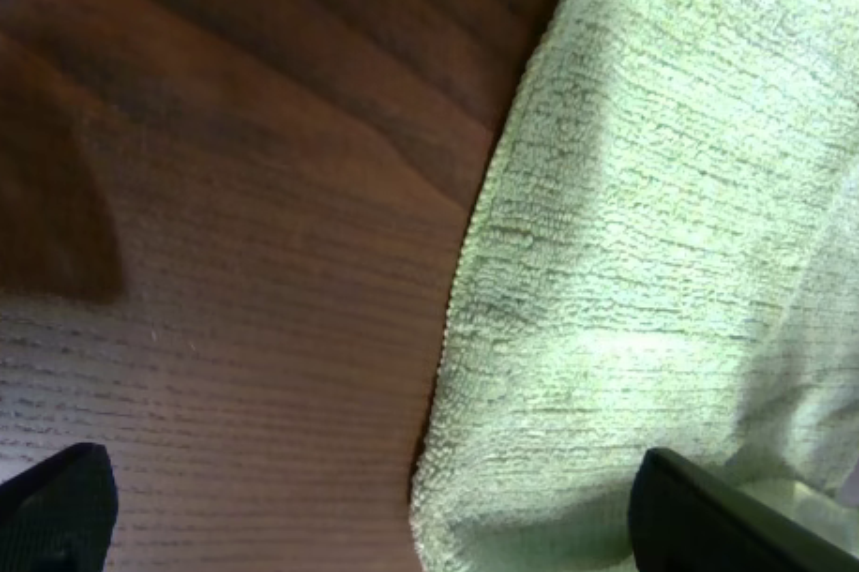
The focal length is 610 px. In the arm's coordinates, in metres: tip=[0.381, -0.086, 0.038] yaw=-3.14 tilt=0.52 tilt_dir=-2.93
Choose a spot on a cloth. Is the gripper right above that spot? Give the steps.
Cloth: at (706, 284)
Where the gripper would land: (253, 347)
Gap right in the image ≈ 0.154 m
Gap up in the image ≈ -0.010 m, ignoring height (the point only appears above the landing spot because of the viewpoint)
Image right, in the arm's axes = (cos(yaw), sin(yaw)) = (cos(-3.14), sin(-3.14)) = (-1.000, -0.002)
Image up, in the arm's axes = (-sin(yaw), cos(yaw)) = (0.002, -1.000)
Move = gap right × image right + gap up × image up = 0.154 × (-1.000, -0.002) + (-0.010) × (0.002, -1.000) = (-0.154, 0.010) m
Goal = tip + move = (0.381, -0.086) + (-0.154, 0.010) = (0.227, -0.076) m
Length of the move = √((-0.154)² + 0.010²) = 0.154 m
Lined up (within 0.02 m)? 0.154 ≥ 0.02, so no
